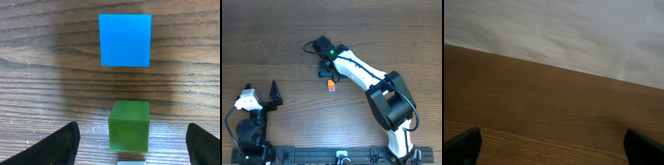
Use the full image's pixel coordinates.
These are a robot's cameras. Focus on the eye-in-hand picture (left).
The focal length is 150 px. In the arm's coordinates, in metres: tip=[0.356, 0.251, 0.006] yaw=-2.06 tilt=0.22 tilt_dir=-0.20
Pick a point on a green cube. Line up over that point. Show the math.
Green cube: pixel (129, 120)
Going straight down, the gripper lands at: (132, 130)
Error right in the image ≈ -0.002 m
Error up in the image ≈ 0.010 m
Image right, in the arm's axes = (cos(yaw), sin(yaw)) = (cos(-2.06), sin(-2.06)) = (-0.470, -0.883)
Image up, in the arm's axes = (-sin(yaw), cos(yaw)) = (0.883, -0.470)
Move = error right × image right + error up × image up = -0.002 × (-0.470, -0.883) + 0.010 × (0.883, -0.470) = (0.010, -0.003) m
New position = tip + move = (0.356, 0.251) + (0.010, -0.003) = (0.366, 0.248) m
Length of the move = √(0.010² + (-0.003)²) = 0.010 m
Already lined up (within 0.02 m)? 0.010 < 0.02, so yes
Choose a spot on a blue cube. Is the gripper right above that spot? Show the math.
Blue cube: pixel (125, 40)
Going straight down, the gripper lands at: (132, 130)
Error right in the image ≈ -0.004 m
Error up in the image ≈ 0.057 m
Image right, in the arm's axes = (cos(yaw), sin(yaw)) = (cos(-2.06), sin(-2.06)) = (-0.470, -0.883)
Image up, in the arm's axes = (-sin(yaw), cos(yaw)) = (0.883, -0.470)
Move = error right × image right + error up × image up = -0.004 × (-0.470, -0.883) + 0.057 × (0.883, -0.470) = (0.052, -0.023) m
New position = tip + move = (0.356, 0.251) + (0.052, -0.023) = (0.408, 0.228) m
Length of the move = √(0.052² + (-0.023)²) = 0.057 m
Lined up (within 0.02 m)? 0.057 ≥ 0.02, so no
